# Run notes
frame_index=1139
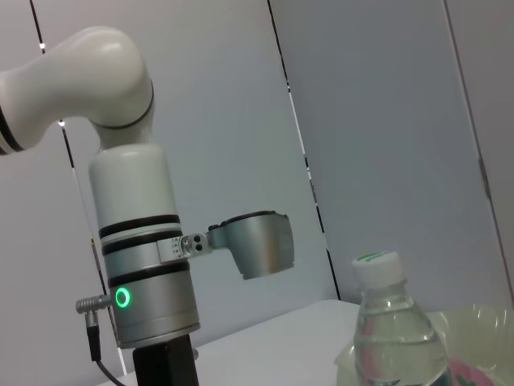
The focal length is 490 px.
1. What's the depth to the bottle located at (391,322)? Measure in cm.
32.2
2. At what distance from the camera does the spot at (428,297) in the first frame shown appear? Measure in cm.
69.5
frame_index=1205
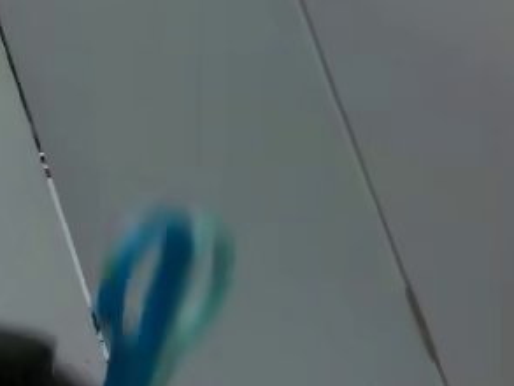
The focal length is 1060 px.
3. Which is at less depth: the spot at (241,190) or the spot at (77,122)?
spot at (241,190)
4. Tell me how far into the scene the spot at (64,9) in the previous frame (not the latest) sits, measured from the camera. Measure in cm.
78.6
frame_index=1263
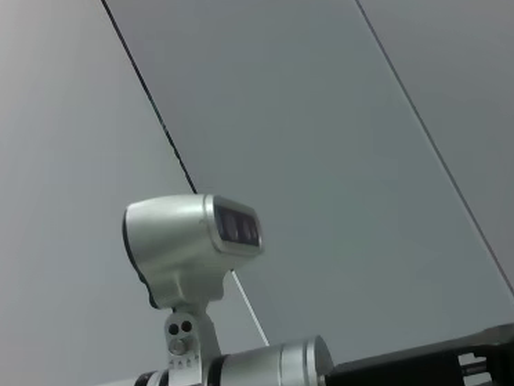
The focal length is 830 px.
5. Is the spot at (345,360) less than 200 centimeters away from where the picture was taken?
Yes
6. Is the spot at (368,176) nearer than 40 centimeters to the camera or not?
No
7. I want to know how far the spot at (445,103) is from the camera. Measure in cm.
66.8
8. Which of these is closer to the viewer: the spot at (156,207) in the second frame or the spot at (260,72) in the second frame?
spot at (260,72) in the second frame
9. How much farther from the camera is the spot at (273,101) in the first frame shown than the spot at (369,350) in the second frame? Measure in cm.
18.6
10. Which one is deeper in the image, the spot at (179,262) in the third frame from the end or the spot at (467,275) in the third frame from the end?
spot at (467,275) in the third frame from the end
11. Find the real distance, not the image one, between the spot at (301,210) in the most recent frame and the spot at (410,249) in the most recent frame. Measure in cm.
15.7
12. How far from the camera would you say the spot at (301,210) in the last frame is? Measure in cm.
87.0
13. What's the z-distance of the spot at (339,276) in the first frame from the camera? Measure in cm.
91.7
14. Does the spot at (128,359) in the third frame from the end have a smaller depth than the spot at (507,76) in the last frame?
No
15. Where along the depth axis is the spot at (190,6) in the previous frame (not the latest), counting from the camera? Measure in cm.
77.9
